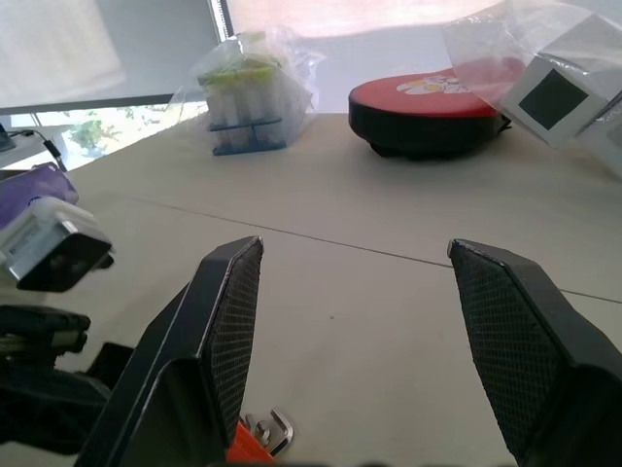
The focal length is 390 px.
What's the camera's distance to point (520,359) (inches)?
approximately 2.7 inches

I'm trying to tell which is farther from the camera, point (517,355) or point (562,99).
point (562,99)

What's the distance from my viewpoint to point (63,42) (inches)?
approximately 39.7 inches

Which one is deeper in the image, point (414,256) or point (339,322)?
point (414,256)

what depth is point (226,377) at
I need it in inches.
approximately 2.7 inches

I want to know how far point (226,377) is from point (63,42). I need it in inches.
approximately 49.2 inches

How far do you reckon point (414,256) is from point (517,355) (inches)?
approximately 9.6 inches

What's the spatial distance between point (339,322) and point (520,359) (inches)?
approximately 7.7 inches

